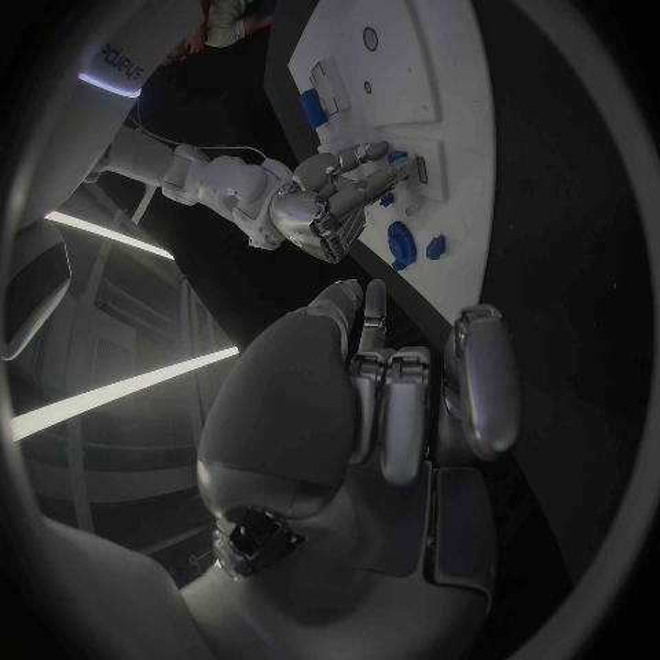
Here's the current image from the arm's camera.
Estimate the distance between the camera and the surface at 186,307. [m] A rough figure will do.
2.2

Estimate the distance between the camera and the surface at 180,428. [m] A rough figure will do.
1.9

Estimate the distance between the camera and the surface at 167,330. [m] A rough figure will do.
2.2

